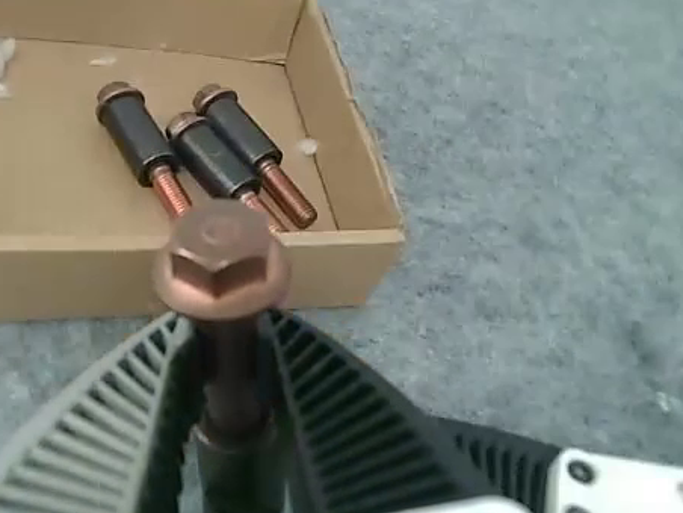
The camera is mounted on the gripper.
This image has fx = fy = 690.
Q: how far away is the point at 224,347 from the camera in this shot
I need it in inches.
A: About 4.3in
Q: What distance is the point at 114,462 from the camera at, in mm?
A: About 84mm
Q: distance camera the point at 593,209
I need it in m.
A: About 0.355m
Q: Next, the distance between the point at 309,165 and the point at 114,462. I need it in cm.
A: About 24.8cm
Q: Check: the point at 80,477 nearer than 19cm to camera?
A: Yes
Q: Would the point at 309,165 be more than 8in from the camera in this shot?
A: Yes
